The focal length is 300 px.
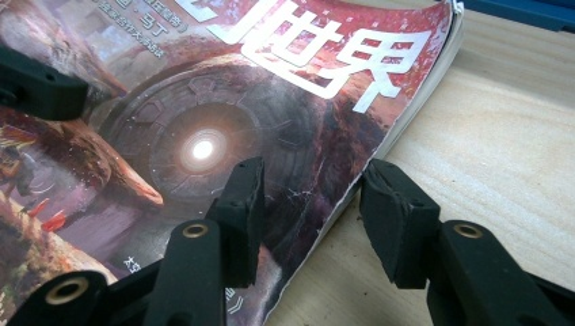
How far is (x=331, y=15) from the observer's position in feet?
0.47

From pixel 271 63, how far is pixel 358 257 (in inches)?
3.39

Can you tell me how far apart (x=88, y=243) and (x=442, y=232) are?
11.2cm

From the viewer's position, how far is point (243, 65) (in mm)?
131

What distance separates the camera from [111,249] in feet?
0.33

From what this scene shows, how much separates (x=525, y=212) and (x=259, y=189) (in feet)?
0.31

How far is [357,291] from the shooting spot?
0.336ft

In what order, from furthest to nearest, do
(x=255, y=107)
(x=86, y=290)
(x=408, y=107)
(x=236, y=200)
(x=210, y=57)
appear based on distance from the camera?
(x=210, y=57) → (x=255, y=107) → (x=408, y=107) → (x=236, y=200) → (x=86, y=290)

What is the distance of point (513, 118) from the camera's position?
11.7 centimetres

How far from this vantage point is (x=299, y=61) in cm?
12.3

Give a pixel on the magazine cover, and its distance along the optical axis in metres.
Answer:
(204,122), 0.125 metres

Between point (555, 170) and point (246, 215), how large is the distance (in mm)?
114

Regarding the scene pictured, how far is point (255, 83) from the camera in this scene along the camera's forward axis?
0.12m

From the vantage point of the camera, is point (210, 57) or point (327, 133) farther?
point (210, 57)

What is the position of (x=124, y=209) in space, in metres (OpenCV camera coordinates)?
(-0.061, 0.018, 0.110)

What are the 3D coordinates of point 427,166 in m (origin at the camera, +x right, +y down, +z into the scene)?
(0.056, 0.001, 0.116)

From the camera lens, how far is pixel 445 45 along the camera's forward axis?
0.326 feet

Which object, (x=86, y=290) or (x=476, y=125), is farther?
(x=476, y=125)
